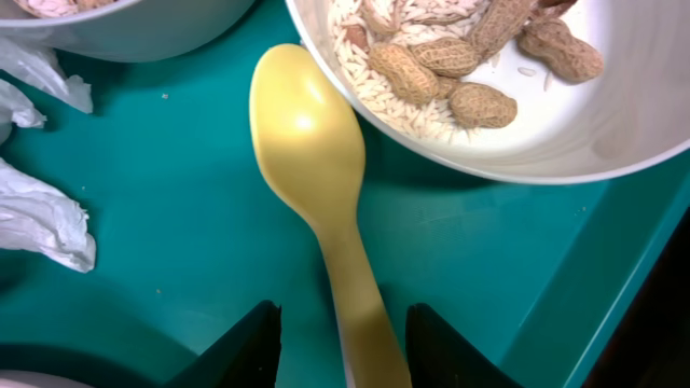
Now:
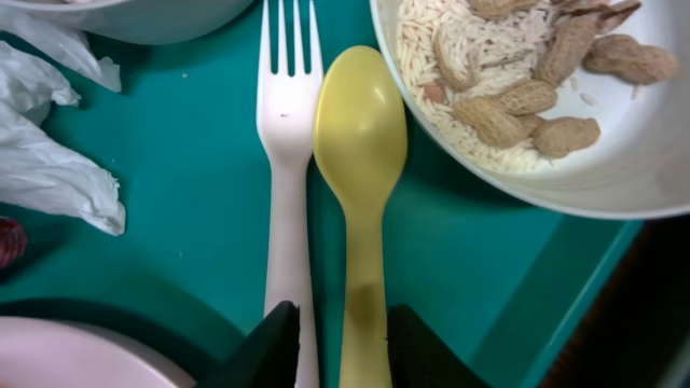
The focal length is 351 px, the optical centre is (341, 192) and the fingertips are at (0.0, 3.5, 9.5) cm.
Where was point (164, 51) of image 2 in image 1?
[143, 69]
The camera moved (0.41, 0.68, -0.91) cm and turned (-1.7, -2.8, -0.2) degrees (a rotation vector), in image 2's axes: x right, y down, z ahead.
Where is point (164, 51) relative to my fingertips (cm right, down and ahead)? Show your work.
Same point in image 1: (143, 69)
Lens distortion: small
With the camera's turn undone = (143, 69) rotated by (1.7, 2.8, 0.2) degrees = (163, 60)
Parallax in y = 60 - 51 = 9 px, too small to triangulate
Estimated depth ~ 13.5 cm
Right of the camera = (x - centre x) * depth / focal length = (164 - 341) * 13.5 / 351 = -6.8 cm
Down from the camera = (y - centre y) * depth / focal length = (51 - 192) * 13.5 / 351 = -5.4 cm
From the fingertips = (right, down, depth) - fingertips = (-6.8, -5.4, 13.5) - (0.0, 3.5, 9.5) = (-6.8, -8.9, 4.0) cm
Would the fingertips close on that exact spot? no
